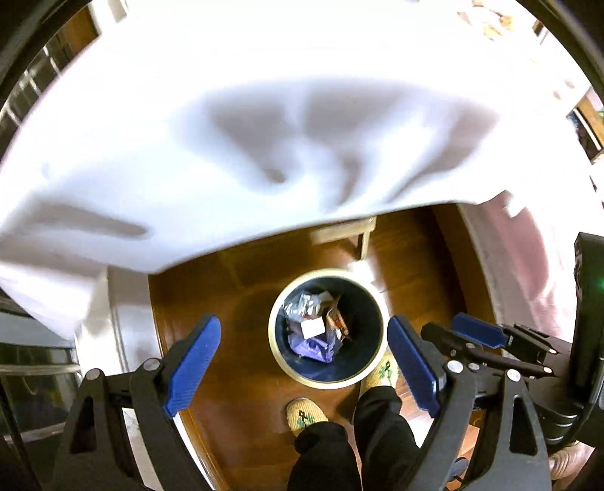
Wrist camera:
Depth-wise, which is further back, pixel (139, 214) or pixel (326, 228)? My answer is pixel (326, 228).
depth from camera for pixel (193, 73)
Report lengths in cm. 5.2cm from the camera.
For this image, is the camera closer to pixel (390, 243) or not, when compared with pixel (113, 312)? No.
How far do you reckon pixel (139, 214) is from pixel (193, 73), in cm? Just about 8.8cm.
